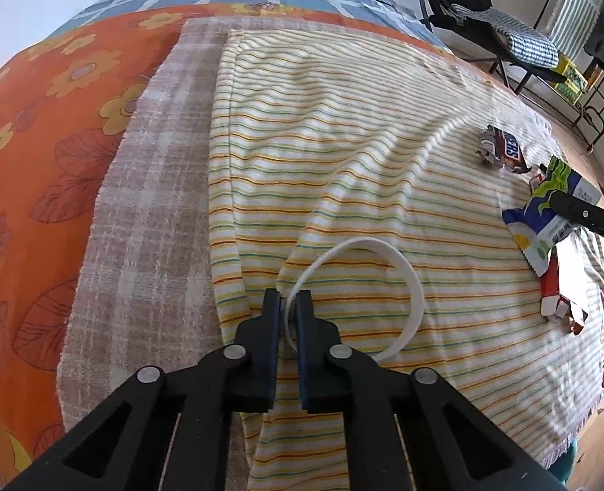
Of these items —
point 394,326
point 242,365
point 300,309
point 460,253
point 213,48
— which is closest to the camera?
point 242,365

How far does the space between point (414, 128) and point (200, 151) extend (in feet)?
0.543

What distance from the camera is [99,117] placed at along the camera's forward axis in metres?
0.167

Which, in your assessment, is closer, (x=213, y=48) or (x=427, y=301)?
(x=427, y=301)

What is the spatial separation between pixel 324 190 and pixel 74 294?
6.11 inches

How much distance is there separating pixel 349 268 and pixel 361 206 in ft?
0.122

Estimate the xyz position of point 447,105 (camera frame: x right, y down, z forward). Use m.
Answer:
(0.156, -0.143, 0.236)

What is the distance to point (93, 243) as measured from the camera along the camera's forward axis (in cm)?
12.1

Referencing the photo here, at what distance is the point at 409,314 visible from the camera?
132 millimetres

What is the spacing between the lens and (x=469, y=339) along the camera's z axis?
0.135 metres

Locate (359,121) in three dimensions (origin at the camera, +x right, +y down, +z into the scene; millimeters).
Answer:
(44, -90, 186)

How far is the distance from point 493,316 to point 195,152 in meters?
0.217

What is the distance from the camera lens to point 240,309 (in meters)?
0.116

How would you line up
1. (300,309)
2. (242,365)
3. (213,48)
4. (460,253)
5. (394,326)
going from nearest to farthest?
(242,365), (300,309), (394,326), (460,253), (213,48)

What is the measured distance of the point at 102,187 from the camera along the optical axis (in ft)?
0.440

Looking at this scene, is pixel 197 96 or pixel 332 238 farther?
pixel 197 96

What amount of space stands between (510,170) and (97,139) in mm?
376

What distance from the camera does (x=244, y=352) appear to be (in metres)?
0.074

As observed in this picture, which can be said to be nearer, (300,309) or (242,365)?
(242,365)

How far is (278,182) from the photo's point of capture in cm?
15.1

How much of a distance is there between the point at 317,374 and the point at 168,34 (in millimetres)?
382

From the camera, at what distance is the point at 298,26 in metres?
0.241

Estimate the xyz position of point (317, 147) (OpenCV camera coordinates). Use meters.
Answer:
(0.010, -0.061, 0.166)
